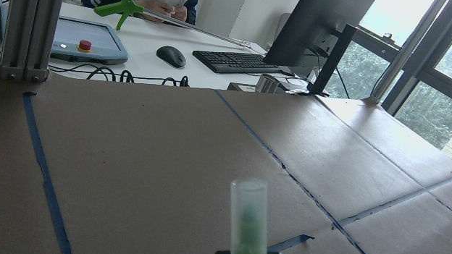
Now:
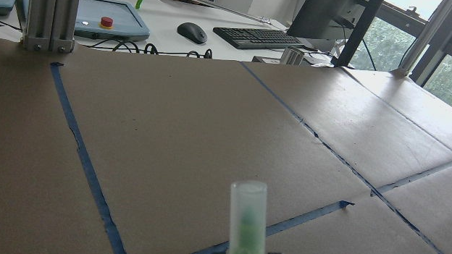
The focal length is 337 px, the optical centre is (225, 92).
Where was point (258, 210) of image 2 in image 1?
moved
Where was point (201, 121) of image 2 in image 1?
[171, 153]
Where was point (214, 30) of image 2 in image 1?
[194, 53]
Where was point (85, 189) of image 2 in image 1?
[48, 226]
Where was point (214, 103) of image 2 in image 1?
[185, 134]
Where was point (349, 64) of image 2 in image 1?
[324, 90]
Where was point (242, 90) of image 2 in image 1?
[214, 119]
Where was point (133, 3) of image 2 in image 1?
[114, 24]
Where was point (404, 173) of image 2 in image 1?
[366, 205]
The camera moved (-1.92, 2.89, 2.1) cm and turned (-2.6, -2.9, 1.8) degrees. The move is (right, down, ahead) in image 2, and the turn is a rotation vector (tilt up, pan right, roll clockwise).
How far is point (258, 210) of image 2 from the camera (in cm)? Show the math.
Same point in image 1: it moved, so can't triangulate
Depth ≈ 16.0 cm
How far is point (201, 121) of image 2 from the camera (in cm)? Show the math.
Same point in image 1: (171, 153)
Lens distortion: small
Without the rotation = (171, 153) rotated by (2.6, 2.9, -1.8) degrees = (190, 138)
Disparity in y = 138 - 121 = 17 px
Pixels from centre = 138 - 92 = 46 px
Depth = (focal length · move down - pixels from centre · move ahead) / disparity = (337 · 2.89 - 46 · 2.1) / 17 = (973.93 - 96.6) / 17 = 877.33 / 17 = 51.6 cm
